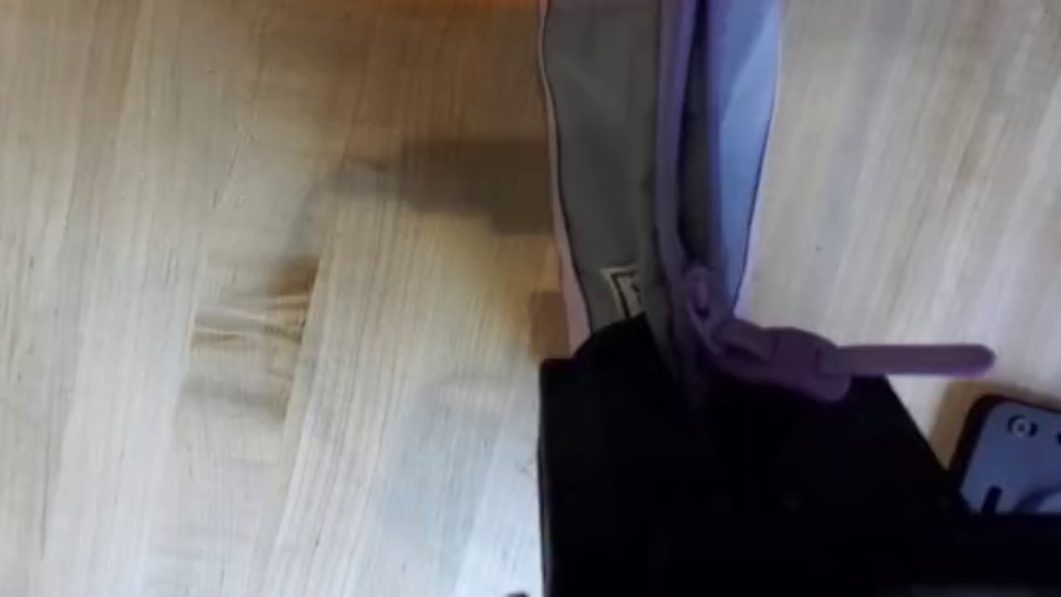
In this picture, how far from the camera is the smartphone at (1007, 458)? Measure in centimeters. 26 centimetres
